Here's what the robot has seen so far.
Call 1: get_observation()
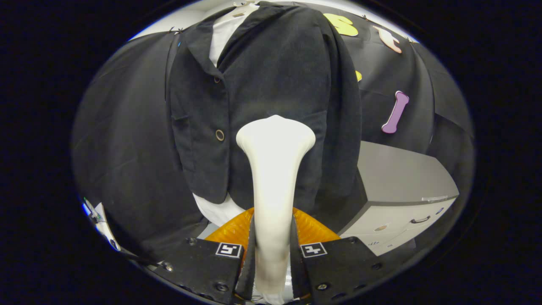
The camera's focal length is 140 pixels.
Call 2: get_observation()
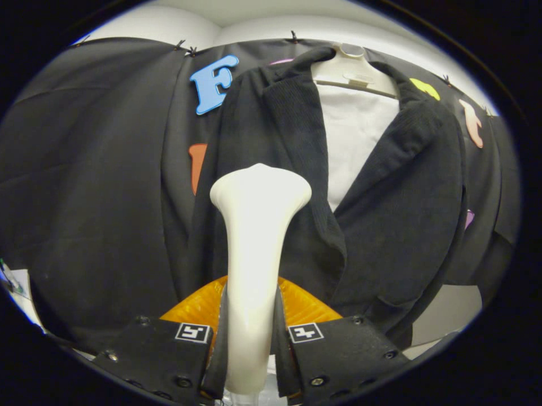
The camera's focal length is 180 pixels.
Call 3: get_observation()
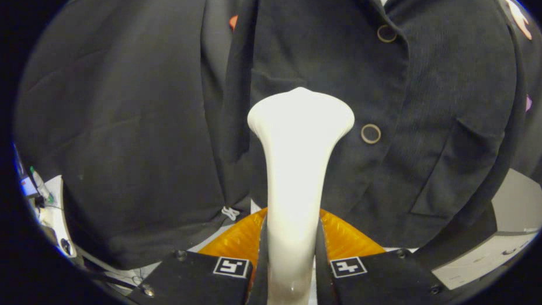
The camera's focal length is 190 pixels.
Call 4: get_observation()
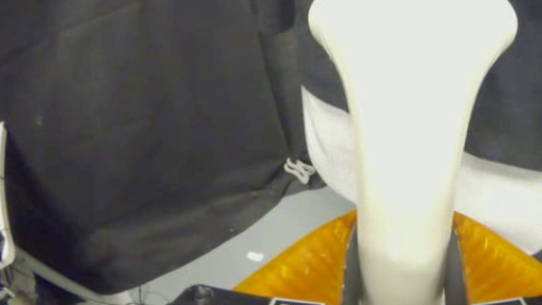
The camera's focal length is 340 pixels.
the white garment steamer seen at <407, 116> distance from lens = 11.8 cm
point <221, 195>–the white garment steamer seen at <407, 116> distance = 122.3 cm
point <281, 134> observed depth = 123.3 cm
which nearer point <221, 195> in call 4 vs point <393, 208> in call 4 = point <393, 208> in call 4
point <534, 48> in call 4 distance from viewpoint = 15.5 cm
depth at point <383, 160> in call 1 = 27.0 cm
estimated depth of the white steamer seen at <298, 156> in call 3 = 12.7 cm
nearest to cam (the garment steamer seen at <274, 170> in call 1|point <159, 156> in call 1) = the garment steamer seen at <274, 170> in call 1
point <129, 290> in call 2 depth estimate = 57.0 cm
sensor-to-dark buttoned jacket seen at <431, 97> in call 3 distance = 12.3 cm
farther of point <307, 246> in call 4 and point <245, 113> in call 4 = point <245, 113> in call 4
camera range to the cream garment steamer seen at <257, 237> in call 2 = 12.4 cm
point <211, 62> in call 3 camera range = 64.8 cm
